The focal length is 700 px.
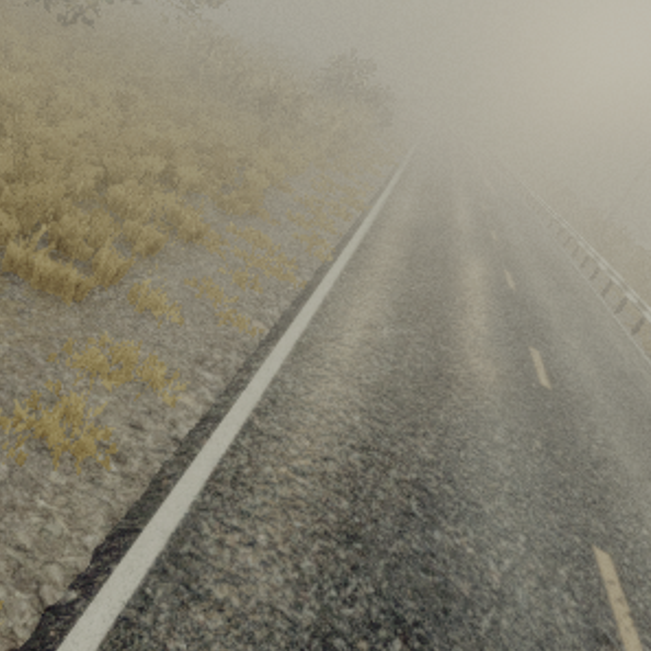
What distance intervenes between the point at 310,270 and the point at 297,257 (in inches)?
19.3

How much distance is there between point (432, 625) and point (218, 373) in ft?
9.77

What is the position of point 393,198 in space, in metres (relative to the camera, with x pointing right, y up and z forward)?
(2.01, 3.87, 21.05)

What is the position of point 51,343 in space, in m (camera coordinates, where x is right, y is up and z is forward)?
(-2.47, -0.15, 6.24)

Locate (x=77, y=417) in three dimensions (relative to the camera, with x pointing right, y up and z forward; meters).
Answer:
(-1.94, -0.70, 5.54)

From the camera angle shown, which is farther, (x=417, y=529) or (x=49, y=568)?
(x=417, y=529)

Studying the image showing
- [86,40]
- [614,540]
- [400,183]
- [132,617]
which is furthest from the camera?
[400,183]

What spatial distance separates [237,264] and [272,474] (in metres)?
4.80

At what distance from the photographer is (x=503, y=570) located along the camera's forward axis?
6.56 m

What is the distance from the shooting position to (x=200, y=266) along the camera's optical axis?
31.2ft

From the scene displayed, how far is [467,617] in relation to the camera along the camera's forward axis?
5.79 metres

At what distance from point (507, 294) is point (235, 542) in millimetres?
12197

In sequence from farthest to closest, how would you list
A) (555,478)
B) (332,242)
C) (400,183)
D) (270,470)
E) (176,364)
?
(400,183), (332,242), (555,478), (176,364), (270,470)

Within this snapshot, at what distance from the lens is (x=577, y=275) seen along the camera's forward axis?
25.3 m

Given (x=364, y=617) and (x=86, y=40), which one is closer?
(x=364, y=617)

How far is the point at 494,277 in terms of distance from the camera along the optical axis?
17291 millimetres

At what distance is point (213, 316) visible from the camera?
8407mm

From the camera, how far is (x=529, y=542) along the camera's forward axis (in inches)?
284

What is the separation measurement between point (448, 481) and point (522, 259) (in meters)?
15.5

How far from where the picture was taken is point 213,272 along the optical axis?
9.56 m

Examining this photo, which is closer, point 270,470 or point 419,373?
point 270,470

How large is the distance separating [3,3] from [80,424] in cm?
1719

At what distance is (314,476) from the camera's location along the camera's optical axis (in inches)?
249
